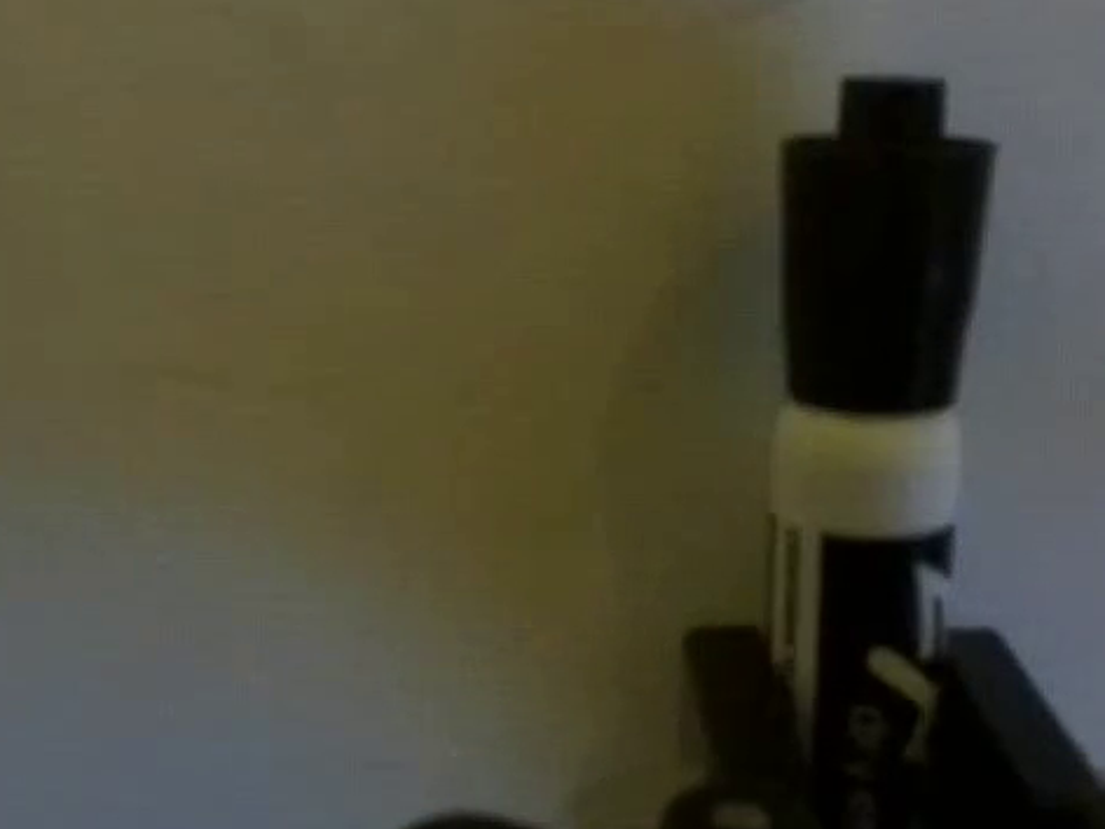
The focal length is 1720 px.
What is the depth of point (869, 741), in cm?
15.5
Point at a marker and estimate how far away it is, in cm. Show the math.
Position in the image: (872, 476)
Opposite edges: (771, 516), (950, 532)
Apparent size = sqrt((950 - 771)**2 + (532 - 516)**2) = 180 px
True size ~ 1.6 cm
Distance from the camera = focal length * true size / apparent size = 1720 * 1.6 / 180 = 15.3 cm
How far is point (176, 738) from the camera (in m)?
0.180
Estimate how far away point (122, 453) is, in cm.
17.1
